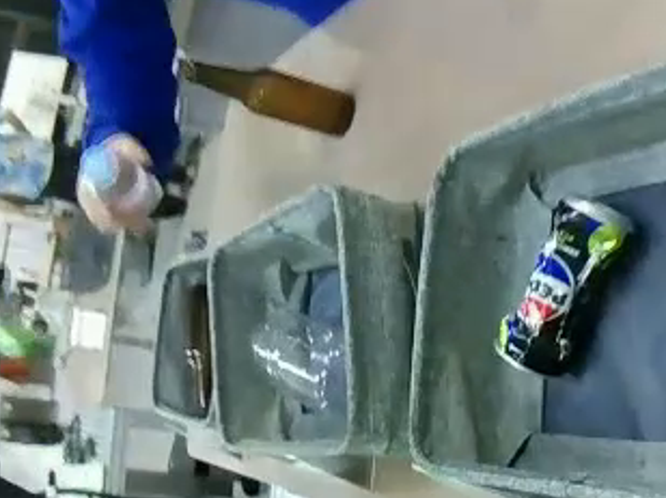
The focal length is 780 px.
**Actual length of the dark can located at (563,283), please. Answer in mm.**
113

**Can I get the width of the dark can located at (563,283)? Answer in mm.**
48

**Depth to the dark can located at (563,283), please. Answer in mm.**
469

